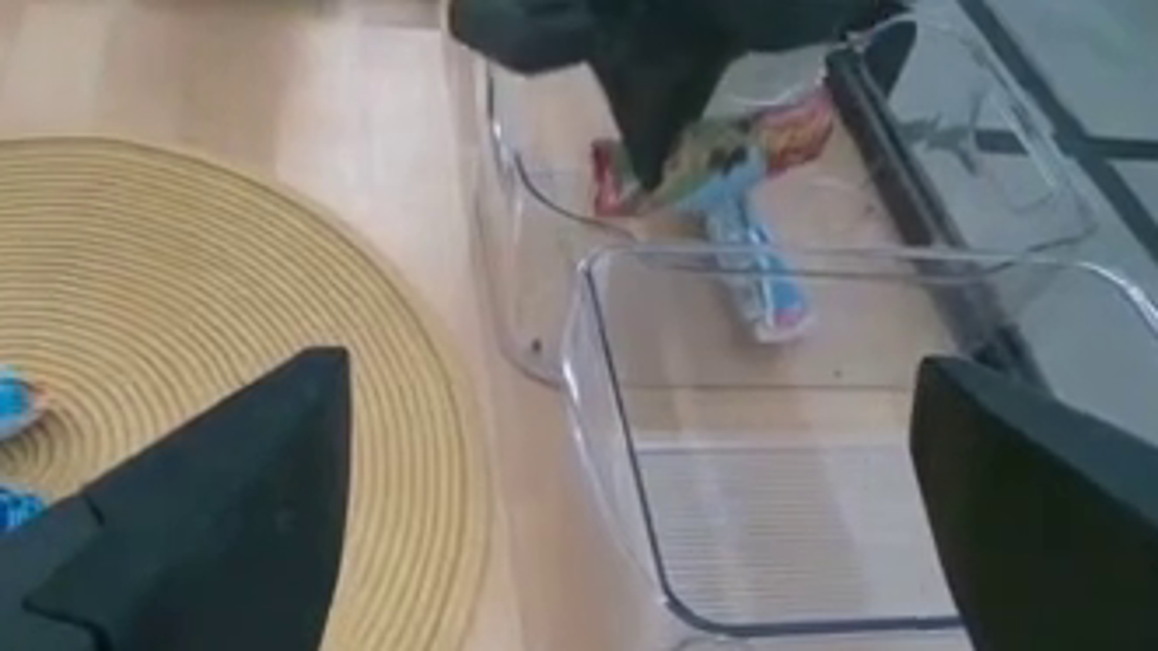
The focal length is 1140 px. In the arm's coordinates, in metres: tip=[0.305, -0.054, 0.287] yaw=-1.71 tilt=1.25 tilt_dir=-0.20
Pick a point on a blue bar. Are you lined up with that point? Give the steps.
Blue bar: at (760, 285)
Where the gripper would land if it went straight down: below the picture
Error right in the picture ≈ 0.140 m
Error up in the picture ≈ 0.312 m
Picture right, in the arm's axes = (cos(yaw), sin(yaw)) = (cos(-1.71), sin(-1.71)) = (-0.139, -0.990)
Picture up, in the arm's axes = (-sin(yaw), cos(yaw)) = (0.990, -0.139)
Move = error right × picture right + error up × picture up = 0.140 × (-0.139, -0.990) + 0.312 × (0.990, -0.139) = (0.289, -0.182) m
Goal = tip + move = (0.305, -0.054) + (0.289, -0.182) = (0.594, -0.236) m
Length of the move = √(0.289² + (-0.182)²) = 0.342 m
Lined up (within 0.02 m)? 0.342 ≥ 0.02, so no
